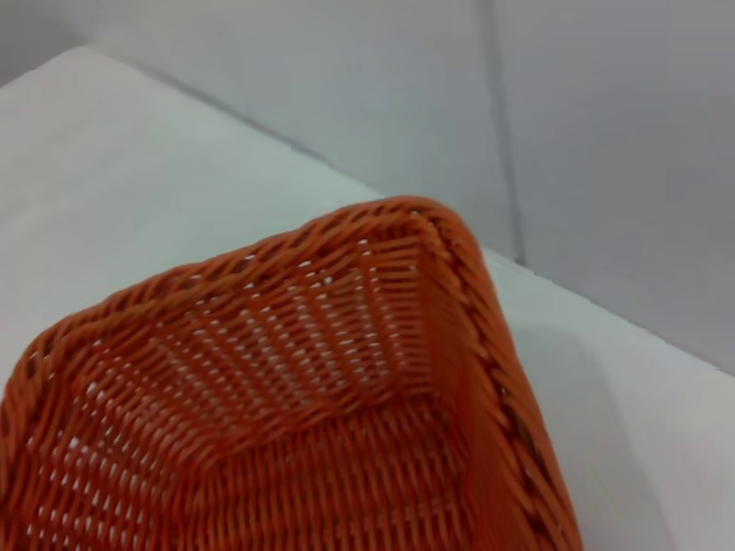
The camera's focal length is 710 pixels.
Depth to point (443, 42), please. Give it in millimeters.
314 mm
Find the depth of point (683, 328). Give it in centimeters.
32.6 cm
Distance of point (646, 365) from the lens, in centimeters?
34.0 cm
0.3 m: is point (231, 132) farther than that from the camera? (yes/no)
Yes
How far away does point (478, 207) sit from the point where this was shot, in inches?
15.2 in
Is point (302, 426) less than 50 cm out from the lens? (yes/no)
Yes
